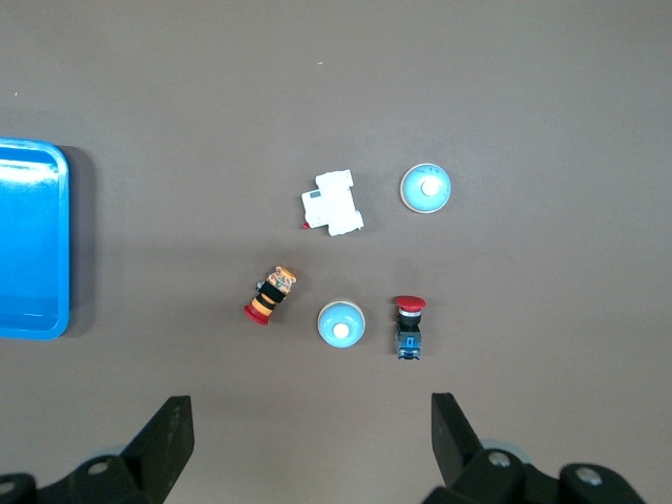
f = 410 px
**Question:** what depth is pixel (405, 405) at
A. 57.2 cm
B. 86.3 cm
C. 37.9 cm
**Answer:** A. 57.2 cm

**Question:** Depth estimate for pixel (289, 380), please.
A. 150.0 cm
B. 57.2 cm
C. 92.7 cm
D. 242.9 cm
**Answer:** B. 57.2 cm

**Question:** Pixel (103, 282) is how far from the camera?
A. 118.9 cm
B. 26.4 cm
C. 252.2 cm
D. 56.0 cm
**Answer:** D. 56.0 cm

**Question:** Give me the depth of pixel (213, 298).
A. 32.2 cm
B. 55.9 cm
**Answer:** B. 55.9 cm

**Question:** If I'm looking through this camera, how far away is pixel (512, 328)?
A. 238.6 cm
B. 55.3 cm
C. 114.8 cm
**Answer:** B. 55.3 cm

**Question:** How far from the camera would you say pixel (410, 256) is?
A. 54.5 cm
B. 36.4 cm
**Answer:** A. 54.5 cm

